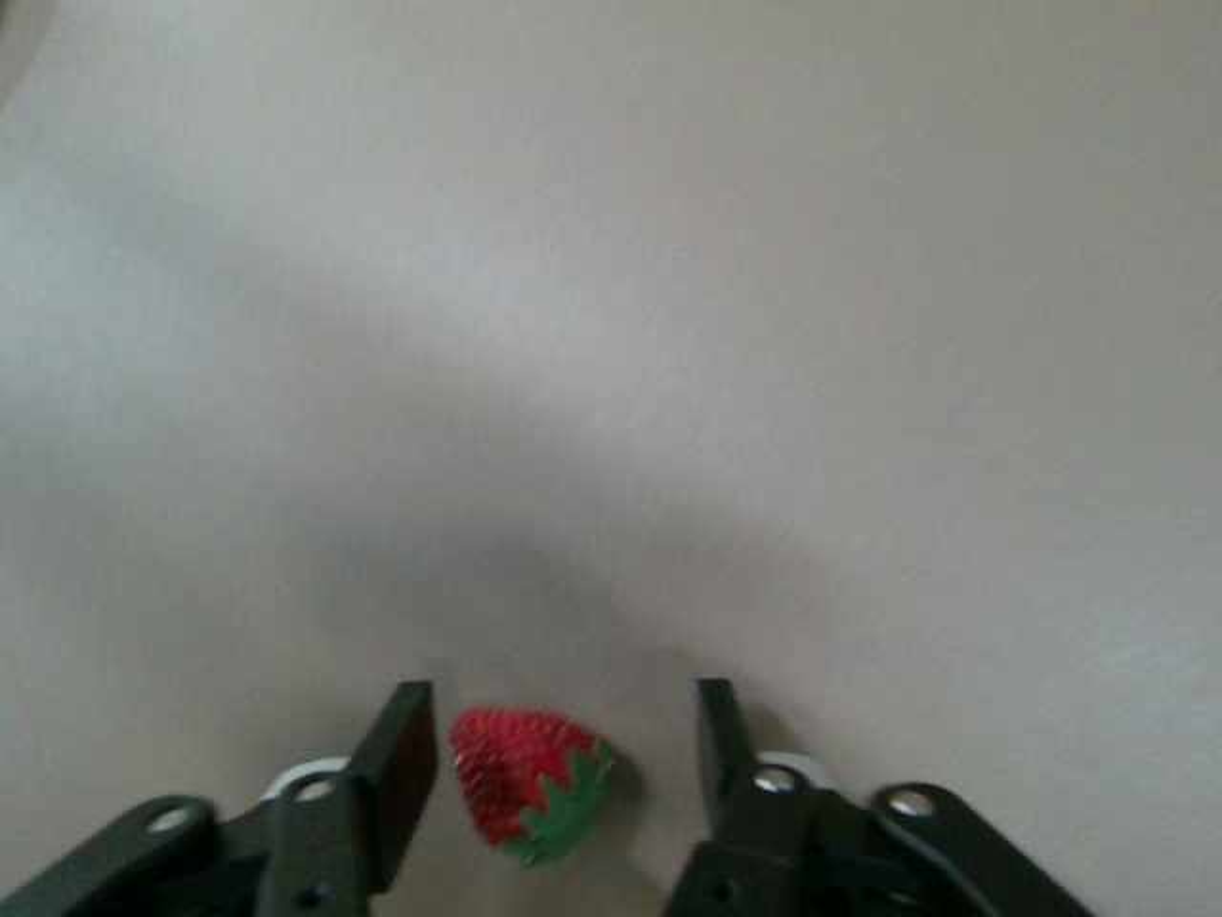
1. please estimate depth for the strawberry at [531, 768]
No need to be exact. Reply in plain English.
Somewhere near 16 cm.
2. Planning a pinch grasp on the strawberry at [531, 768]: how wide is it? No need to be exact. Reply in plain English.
I'd put it at 3 cm.
